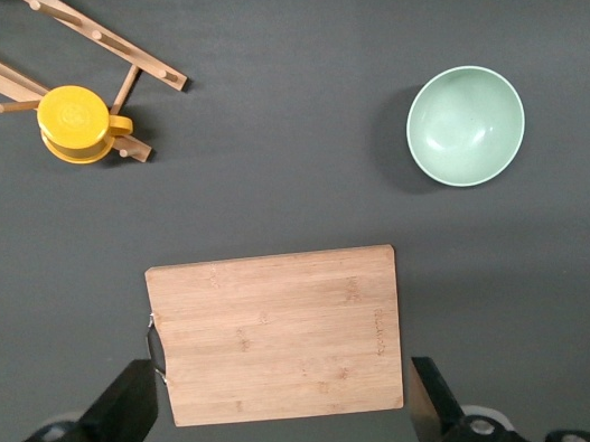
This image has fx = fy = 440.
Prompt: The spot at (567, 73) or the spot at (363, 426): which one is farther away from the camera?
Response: The spot at (363, 426)

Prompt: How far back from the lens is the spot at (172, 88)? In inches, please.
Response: 22 inches

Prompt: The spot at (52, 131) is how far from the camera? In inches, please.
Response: 17 inches

